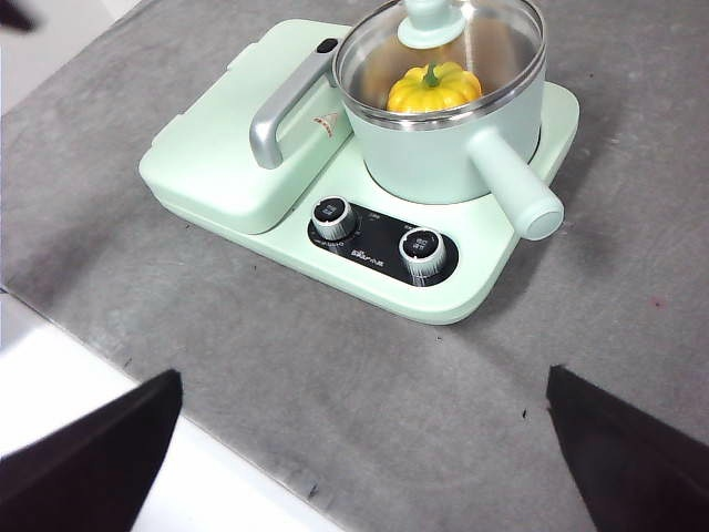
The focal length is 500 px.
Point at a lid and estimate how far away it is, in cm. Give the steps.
Location: (499, 44)
Edge pixels: (335, 64), (543, 64)
Size in the image = 543 - 335 = 208 px
Physical size ≈ 15.5 cm
Depth = focal length · physical size / size in the image = 500 · 15.5 / 208 = 37.3 cm
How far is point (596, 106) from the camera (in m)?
0.506
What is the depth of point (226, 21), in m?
0.795
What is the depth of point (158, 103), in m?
0.704
